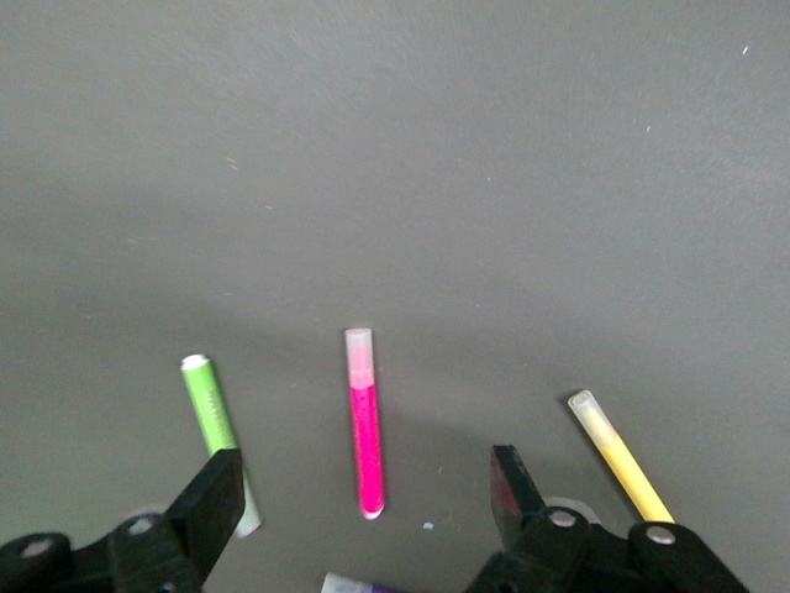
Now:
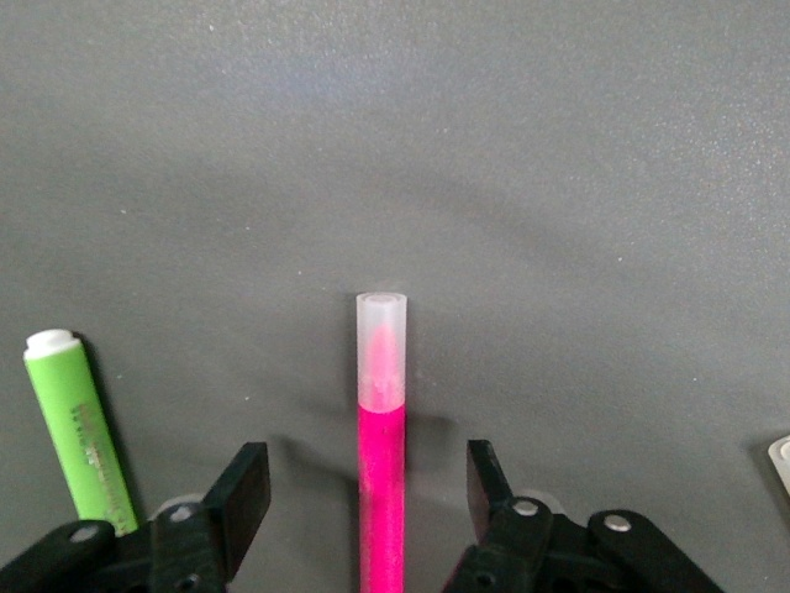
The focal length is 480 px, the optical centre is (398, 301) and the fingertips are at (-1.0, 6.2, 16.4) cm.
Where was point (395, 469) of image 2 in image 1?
[371, 419]
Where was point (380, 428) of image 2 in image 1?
[362, 395]
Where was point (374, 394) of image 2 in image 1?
[357, 380]
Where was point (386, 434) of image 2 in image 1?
[365, 399]
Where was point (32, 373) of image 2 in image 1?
[187, 377]
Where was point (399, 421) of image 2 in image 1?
[372, 392]
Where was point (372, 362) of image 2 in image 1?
[354, 364]
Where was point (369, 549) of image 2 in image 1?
[362, 480]
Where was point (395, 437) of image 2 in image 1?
[370, 401]
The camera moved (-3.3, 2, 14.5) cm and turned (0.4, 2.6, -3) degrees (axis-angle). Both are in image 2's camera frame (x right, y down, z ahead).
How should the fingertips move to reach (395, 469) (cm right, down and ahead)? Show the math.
Same point in image 1: (371, 419)
Lens distortion: small
Without the rotation = (371, 419) rotated by (-0.4, -2.6, 3) degrees = (343, 421)
Shift in x = 343 - 395 = -52 px
Pixels from centre = 343 - 398 = -55 px
Depth = (focal length · move right - pixels from centre · move ahead) / shift = (480 · (-3.3) - (-55) · 14.5) / (-52) = (-1584 - (-797.5)) / (-52) = -786.5 / (-52) = 15.1 cm
Right of the camera = (x - centre x) · depth / focal length = (395 - 398) · 15.1 / 480 = -0.1 cm
Down from the camera = (y - centre y) · depth / focal length = (469 - 301) · 15.1 / 480 = 5.3 cm
From the fingertips = (right, down, depth) - fingertips = (-0.1, 5.3, 15.1) - (-1.0, 6.2, 16.4) = (0.9, -0.9, -1.3) cm
Between the fingers? maybe
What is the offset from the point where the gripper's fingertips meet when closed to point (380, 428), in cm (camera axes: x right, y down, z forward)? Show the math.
Same point in image 1: (362, 395)
Lens distortion: small
Without the rotation = (362, 395) rotated by (-0.4, -2.6, 3) degrees = (335, 396)
Shift in x = 335 - 380 = -45 px
Pixels from centre = 335 - 398 = -63 px
Depth = (focal length · move right - pixels from centre · move ahead) / shift = (480 · (-3.3) - (-63) · 14.5) / (-45) = (-1584 - (-913.5)) / (-45) = -670.5 / (-45) = 14.9 cm
Right of the camera = (x - centre x) · depth / focal length = (380 - 398) · 14.9 / 480 = -0.6 cm
Down from the camera = (y - centre y) · depth / focal length = (428 - 301) · 14.9 / 480 = 3.9 cm
From the fingertips = (right, down, depth) - fingertips = (-0.6, 3.9, 14.9) - (-1.0, 6.2, 16.4) = (0.4, -2.3, -1.5) cm
Between the fingers? no
